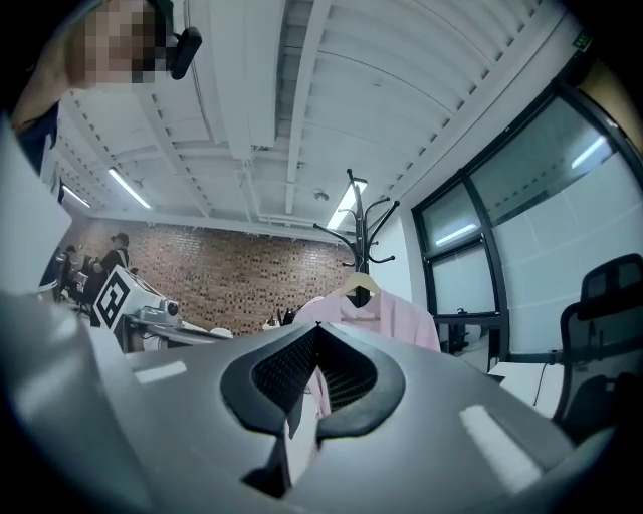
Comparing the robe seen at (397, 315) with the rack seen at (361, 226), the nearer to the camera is the robe.
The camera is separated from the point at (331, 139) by 1.46 meters.
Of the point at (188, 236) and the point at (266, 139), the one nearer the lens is the point at (266, 139).
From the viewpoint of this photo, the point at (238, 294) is 2.50 meters away.
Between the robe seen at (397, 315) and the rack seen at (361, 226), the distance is 0.37 meters.
